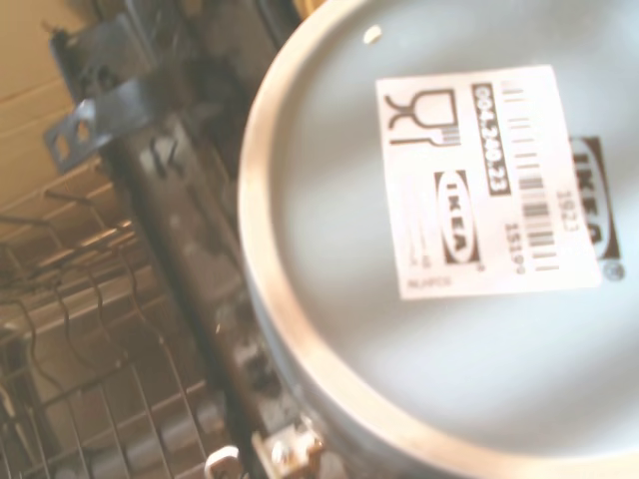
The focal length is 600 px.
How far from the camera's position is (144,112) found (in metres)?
0.274

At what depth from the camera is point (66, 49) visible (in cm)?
30.0

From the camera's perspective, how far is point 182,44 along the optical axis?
28.9cm

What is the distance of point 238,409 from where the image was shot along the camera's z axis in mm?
285

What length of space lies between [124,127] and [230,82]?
0.053 m

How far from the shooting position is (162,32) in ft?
0.948

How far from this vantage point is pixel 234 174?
294mm

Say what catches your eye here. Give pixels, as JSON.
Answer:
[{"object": "white sticker", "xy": [490, 181]}]

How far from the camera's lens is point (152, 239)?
0.950 feet

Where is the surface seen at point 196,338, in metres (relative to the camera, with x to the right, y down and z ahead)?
(-0.061, 0.045, 0.280)

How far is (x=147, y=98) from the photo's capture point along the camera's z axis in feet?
0.894

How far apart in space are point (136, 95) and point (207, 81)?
0.032m

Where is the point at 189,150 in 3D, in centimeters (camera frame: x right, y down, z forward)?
(-6.8, -4.5, 29.2)

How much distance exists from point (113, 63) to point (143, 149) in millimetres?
45

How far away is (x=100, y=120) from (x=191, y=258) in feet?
0.250
